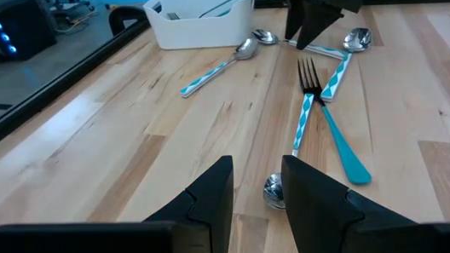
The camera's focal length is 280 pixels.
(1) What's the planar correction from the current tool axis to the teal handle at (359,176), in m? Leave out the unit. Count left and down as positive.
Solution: (-0.103, 0.076)
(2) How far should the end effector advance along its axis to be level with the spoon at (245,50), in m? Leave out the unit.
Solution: 0.370
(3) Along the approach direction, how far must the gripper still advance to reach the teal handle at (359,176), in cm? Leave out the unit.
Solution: 11.8
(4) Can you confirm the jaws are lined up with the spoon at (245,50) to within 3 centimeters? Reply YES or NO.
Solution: YES
